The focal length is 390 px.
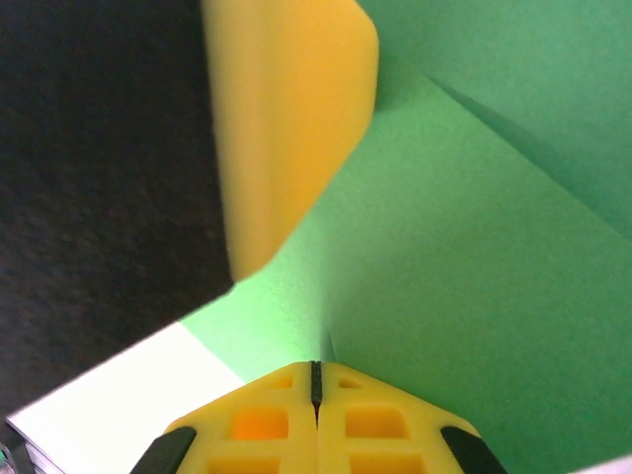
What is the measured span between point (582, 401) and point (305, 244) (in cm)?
5.9

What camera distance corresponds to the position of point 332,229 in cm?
8.0

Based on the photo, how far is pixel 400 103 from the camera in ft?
0.21

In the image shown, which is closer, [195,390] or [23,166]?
[23,166]

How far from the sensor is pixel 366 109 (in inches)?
2.45

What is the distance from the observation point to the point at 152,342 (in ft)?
0.45

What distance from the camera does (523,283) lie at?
0.07 m

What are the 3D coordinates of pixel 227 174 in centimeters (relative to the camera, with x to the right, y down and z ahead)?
(-0.8, -0.6, 3.6)

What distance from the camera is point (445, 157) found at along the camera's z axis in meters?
0.07

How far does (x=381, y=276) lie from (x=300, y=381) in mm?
27

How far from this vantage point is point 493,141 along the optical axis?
0.06 meters

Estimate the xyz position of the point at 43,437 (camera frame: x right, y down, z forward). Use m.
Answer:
(-0.175, 0.130, 0.251)

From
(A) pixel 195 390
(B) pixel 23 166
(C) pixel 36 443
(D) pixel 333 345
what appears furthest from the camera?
(C) pixel 36 443

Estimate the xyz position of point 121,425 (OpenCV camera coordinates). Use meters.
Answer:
(-0.088, 0.087, 0.178)

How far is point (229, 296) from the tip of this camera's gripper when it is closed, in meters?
0.03

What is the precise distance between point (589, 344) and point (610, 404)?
0.01m

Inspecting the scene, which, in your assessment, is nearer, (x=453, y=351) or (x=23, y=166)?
(x=23, y=166)

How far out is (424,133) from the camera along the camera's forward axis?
65 millimetres

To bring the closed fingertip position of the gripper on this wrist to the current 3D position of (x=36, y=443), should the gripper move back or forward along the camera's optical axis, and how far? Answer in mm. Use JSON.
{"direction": "forward", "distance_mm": 174}

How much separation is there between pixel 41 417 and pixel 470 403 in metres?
0.26

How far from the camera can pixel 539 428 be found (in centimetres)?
7.4

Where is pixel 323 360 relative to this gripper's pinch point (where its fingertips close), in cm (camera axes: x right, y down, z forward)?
(0.1, -0.5, 0.2)

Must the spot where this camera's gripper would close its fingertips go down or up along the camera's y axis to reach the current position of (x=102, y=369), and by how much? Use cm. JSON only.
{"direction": "down", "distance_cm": 2.2}

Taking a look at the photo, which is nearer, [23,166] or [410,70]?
[23,166]

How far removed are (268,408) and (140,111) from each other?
0.189ft

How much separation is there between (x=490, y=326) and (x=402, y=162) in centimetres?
3.4

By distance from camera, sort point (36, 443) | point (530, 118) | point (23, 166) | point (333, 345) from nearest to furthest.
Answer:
point (23, 166)
point (530, 118)
point (333, 345)
point (36, 443)
